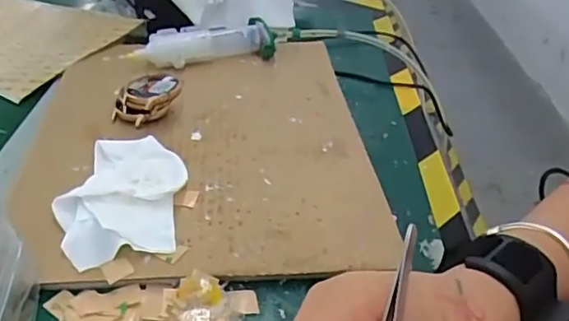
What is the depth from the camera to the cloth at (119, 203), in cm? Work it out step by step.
Edge pixels: (51, 204), (173, 204)
True span across the line of sight: about 8.0 cm
Span in pixels = 173 - 51 = 122 px
Focal length: about 570 px
Distance from the camera = focal length * true span / span in pixels = 570 * 8.0 / 122 = 37.4 cm
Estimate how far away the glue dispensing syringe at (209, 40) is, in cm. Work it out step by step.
Edge pixels: (124, 55), (275, 40)
True span across the line of sight: about 14.7 cm
Span in pixels = sqrt((275 - 124)^2 + (55 - 40)^2) = 152 px
Distance from the camera = focal length * true span / span in pixels = 570 * 14.7 / 152 = 55.1 cm
